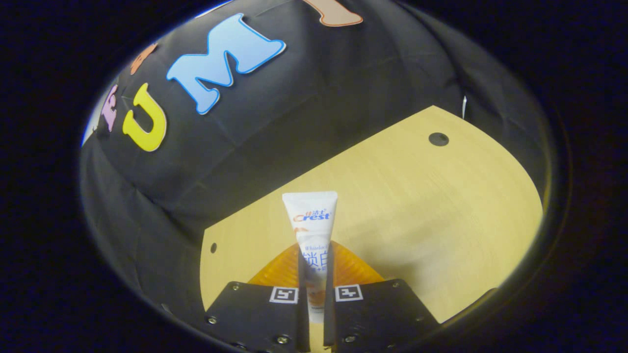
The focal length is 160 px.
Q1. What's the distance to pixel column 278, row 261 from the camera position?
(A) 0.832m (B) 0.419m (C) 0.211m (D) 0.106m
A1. (D)

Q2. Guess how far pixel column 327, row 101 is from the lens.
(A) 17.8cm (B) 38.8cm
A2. (B)

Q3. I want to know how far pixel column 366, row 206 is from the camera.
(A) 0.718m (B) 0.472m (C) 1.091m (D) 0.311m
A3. (D)

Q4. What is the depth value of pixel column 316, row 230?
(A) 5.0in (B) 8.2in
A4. (A)

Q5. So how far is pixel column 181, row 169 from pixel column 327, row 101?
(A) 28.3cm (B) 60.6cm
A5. (B)

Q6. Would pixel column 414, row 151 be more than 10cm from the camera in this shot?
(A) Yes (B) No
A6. (A)

